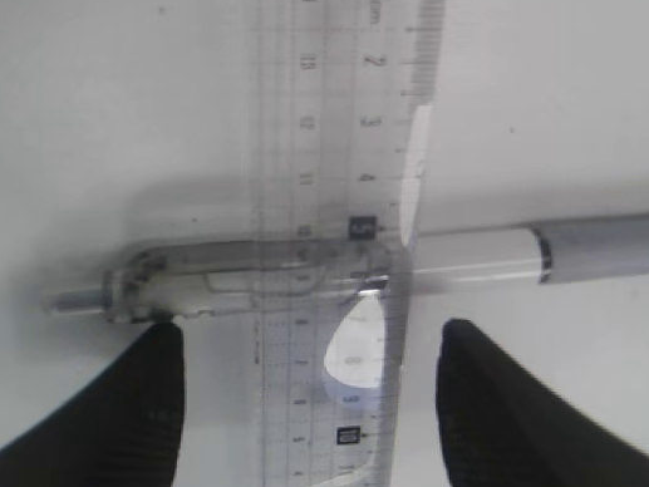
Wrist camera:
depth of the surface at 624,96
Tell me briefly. Approximately 4.6 inches.
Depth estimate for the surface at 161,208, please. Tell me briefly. That's 4.5 inches.
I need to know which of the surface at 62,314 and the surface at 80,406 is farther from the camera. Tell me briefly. The surface at 62,314 is the more distant one.
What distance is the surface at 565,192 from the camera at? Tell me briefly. Maybe 4.9 inches.
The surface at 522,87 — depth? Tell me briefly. 4.5 inches from the camera.
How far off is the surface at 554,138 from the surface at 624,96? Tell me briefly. That's roughly 0.6 inches.
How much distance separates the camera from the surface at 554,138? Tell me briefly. 4.7 inches.
